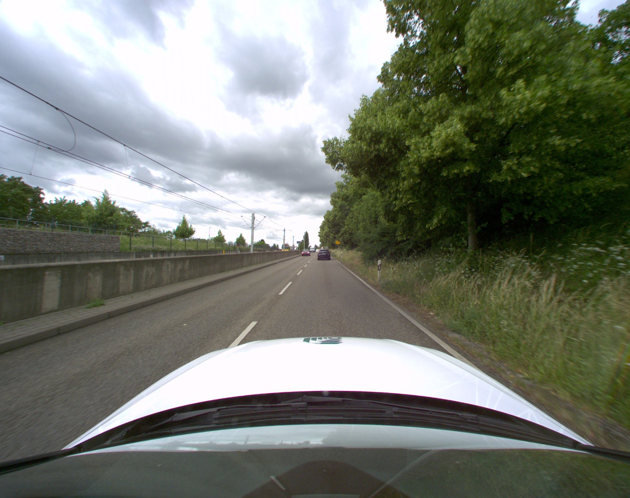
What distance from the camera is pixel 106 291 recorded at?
6383 millimetres

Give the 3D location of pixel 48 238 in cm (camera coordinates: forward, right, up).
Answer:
(1319, -1518, 52)

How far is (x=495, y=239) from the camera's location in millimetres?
9752

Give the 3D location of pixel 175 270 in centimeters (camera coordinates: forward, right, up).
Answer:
(940, -575, -90)

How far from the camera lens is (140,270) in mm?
7596

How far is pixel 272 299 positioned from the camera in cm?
734

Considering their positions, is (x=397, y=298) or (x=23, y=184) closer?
(x=397, y=298)

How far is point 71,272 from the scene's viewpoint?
5.49 metres

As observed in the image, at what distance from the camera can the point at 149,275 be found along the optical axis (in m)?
7.98

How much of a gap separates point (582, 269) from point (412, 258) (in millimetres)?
8849

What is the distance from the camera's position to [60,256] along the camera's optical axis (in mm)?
13257

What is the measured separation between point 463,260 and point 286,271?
1095 cm

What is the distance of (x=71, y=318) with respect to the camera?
492 cm

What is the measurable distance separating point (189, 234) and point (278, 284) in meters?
36.3

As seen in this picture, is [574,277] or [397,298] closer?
[574,277]

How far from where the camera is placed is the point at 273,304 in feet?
22.1

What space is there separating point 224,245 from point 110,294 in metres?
35.7

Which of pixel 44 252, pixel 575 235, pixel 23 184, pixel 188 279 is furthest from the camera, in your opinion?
pixel 23 184

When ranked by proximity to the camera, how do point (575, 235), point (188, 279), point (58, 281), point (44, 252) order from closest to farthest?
point (58, 281) → point (575, 235) → point (188, 279) → point (44, 252)

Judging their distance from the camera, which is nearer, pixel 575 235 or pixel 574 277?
pixel 574 277

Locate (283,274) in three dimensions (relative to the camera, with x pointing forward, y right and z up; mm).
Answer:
(14443, -2190, -1616)

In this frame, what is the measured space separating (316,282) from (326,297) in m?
3.35

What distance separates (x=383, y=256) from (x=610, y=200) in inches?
399
